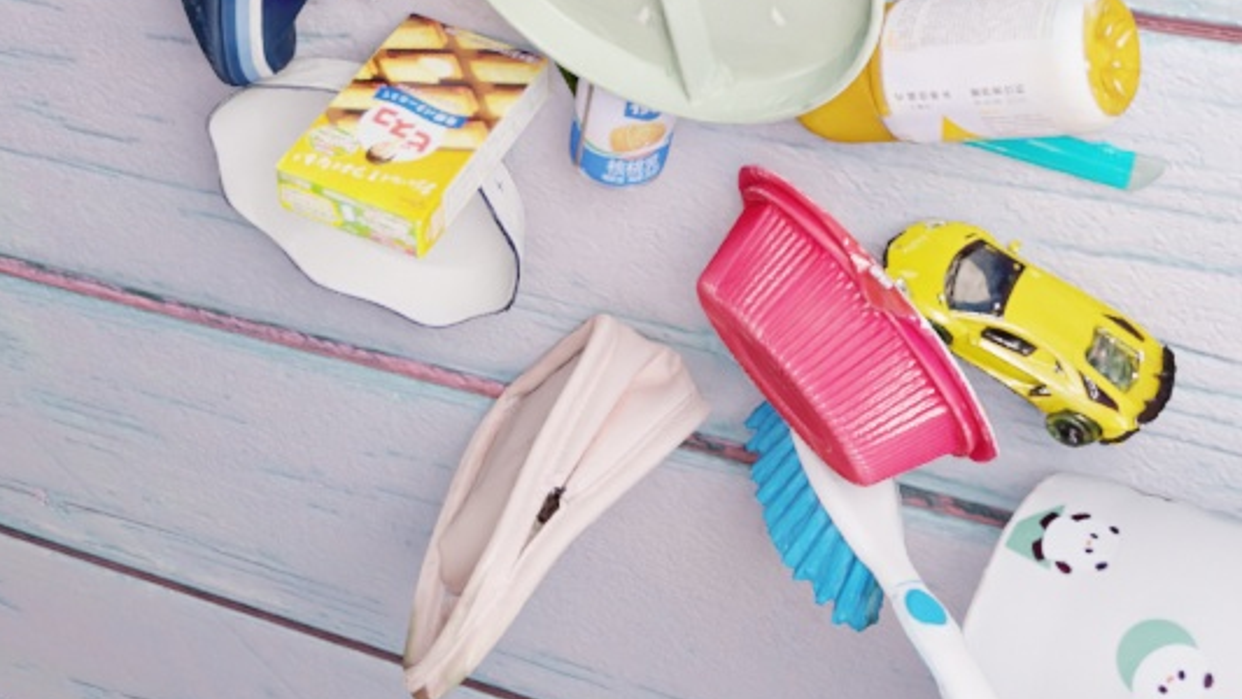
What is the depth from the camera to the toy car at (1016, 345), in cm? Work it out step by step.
Edges: (908, 226), (1150, 423)
Actual span parallel to the image plane ~ 15.4 cm
Span in the image = sqrt((1150 - 908)**2 + (423 - 226)**2) = 312 px
Focal length ~ 2140 px
Distance = focal length * actual span / span in the image = 2140 * 15.4 / 312 = 105.6 cm
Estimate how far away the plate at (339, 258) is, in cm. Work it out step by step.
Edges: (222, 102), (515, 298)
Actual span parallel to the image plane ~ 20.7 cm
Span in the image = sqrt((515 - 222)**2 + (298 - 102)**2) = 353 px
Distance = focal length * actual span / span in the image = 2140 * 20.7 / 353 = 125.5 cm
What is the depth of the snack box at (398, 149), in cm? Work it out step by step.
Edges: (493, 38), (336, 229)
Actual span parallel to the image plane ~ 13.0 cm
Span in the image = sqrt((493 - 336)**2 + (229 - 38)**2) = 247 px
Distance = focal length * actual span / span in the image = 2140 * 13.0 / 247 = 112.6 cm
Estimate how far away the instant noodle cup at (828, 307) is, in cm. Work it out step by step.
Edges: (741, 168), (987, 462)
Actual span parallel to the image plane ~ 19.2 cm
Span in the image = sqrt((987 - 741)**2 + (462 - 168)**2) = 383 px
Distance = focal length * actual span / span in the image = 2140 * 19.2 / 383 = 107.3 cm
